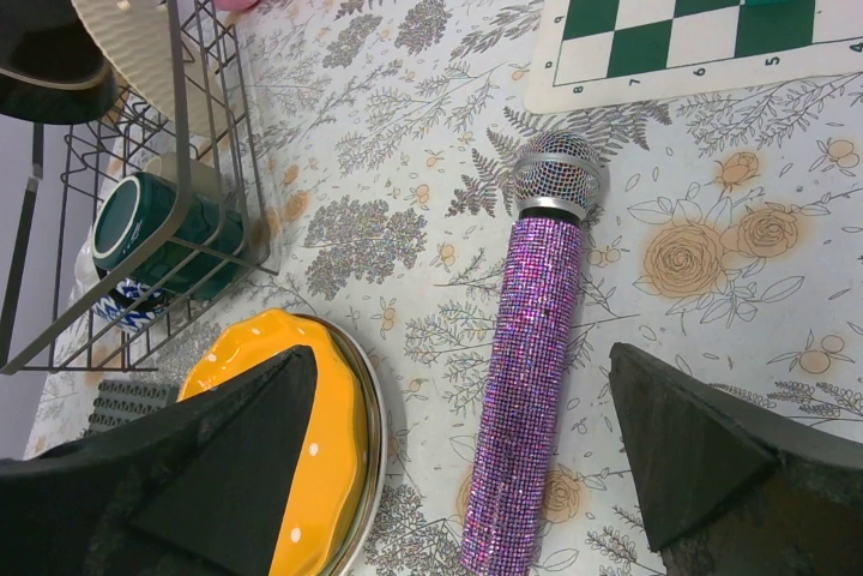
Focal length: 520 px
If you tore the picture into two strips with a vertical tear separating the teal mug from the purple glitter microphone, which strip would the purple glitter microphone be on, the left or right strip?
Right.
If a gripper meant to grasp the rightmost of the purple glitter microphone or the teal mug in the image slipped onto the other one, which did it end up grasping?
The teal mug.
